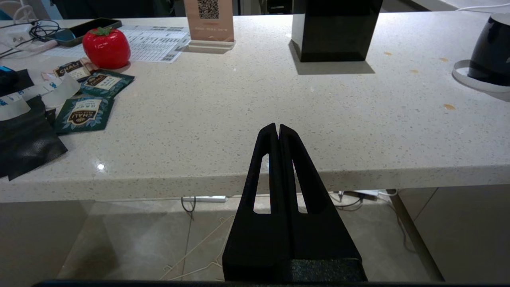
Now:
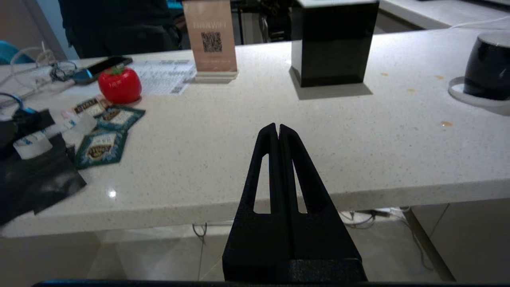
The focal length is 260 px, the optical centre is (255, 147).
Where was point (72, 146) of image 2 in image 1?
[53, 110]
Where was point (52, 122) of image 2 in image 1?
[31, 84]
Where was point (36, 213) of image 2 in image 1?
[11, 178]
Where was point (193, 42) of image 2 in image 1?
[188, 8]
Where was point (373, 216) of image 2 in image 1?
[360, 199]
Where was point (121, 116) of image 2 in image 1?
[108, 81]
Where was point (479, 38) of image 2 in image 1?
[491, 18]
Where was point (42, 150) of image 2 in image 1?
[19, 112]
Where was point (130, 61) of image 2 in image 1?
[119, 25]
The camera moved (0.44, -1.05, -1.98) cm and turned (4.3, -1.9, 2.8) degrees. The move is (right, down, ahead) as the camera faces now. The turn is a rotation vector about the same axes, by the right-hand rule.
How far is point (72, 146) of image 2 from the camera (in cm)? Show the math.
Match in image 1: (53, 110)
Lens distortion: small
With the camera's turn undone = (53, 110) rotated by (-4.3, 1.9, -2.8) degrees = (67, 140)
Parallax in y = 140 − 146 = -6 px, too small to triangulate
Estimated depth ≈ 44.1 cm
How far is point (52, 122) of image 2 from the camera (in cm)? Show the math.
Match in image 1: (31, 84)
Lens distortion: small
With the camera's turn undone = (31, 84) rotated by (-4.3, 1.9, -2.8) degrees = (46, 116)
Parallax in x = 46 − 52 = -6 px, too small to triangulate
Estimated depth ≈ 51.2 cm
